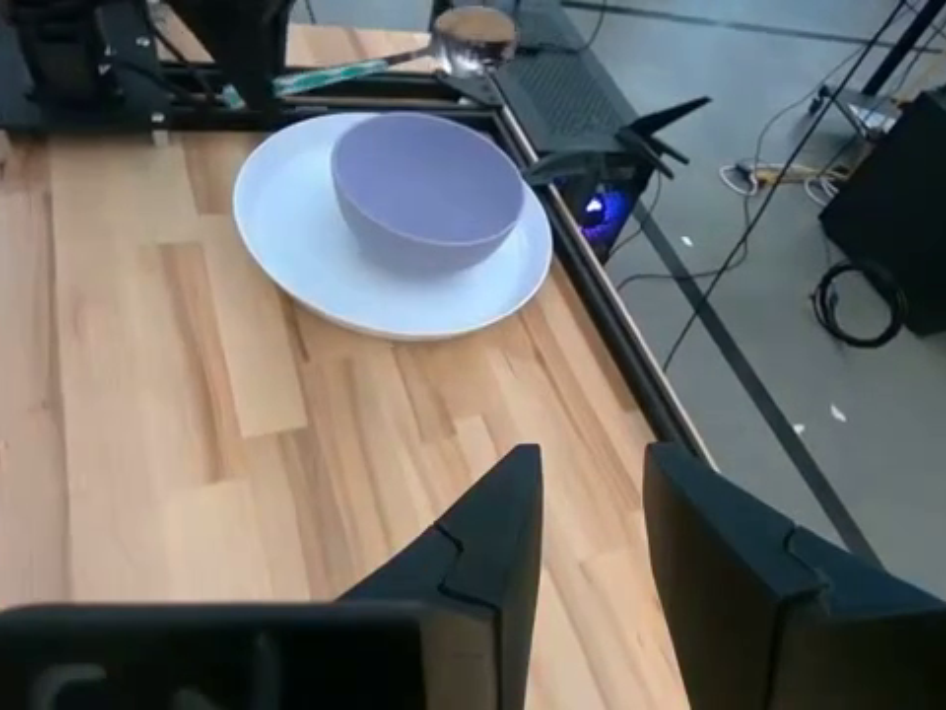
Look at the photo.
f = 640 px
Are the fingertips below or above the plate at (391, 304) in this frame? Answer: below
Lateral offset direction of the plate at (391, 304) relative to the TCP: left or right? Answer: left
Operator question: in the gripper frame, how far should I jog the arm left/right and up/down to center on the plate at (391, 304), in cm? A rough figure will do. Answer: left: 13, down: 8
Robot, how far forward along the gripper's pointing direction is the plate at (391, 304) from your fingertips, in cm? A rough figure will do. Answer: 38
